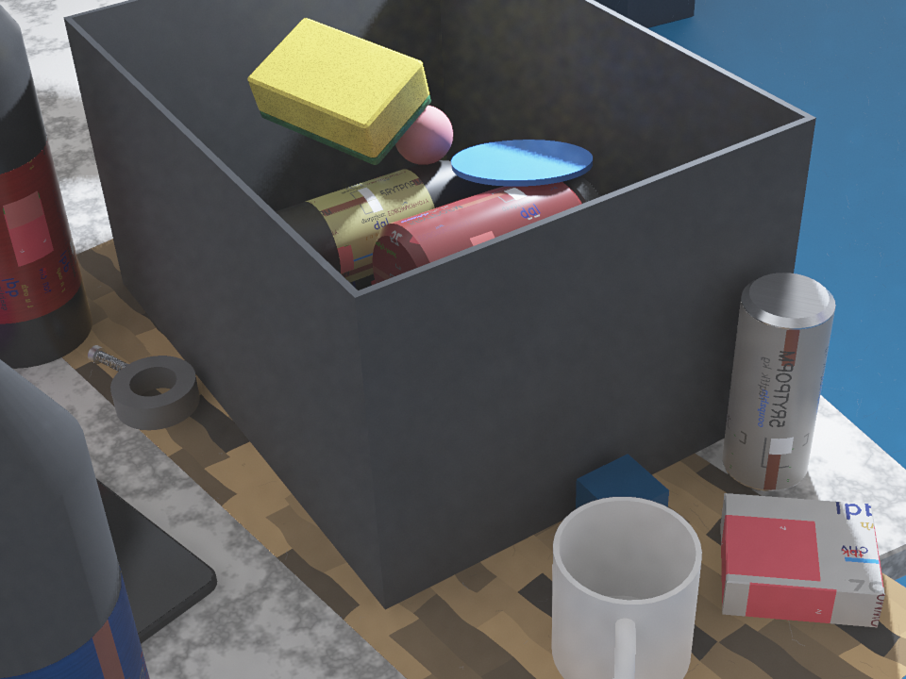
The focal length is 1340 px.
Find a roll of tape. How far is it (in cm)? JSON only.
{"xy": [158, 405], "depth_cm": 89.2}
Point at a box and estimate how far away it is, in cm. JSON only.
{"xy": [800, 560], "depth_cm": 75.1}
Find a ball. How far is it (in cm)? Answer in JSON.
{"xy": [427, 138], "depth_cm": 88.8}
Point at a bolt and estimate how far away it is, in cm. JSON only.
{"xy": [105, 358], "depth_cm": 95.1}
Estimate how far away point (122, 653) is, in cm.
58.6
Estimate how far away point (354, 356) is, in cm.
66.5
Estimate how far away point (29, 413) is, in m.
0.515
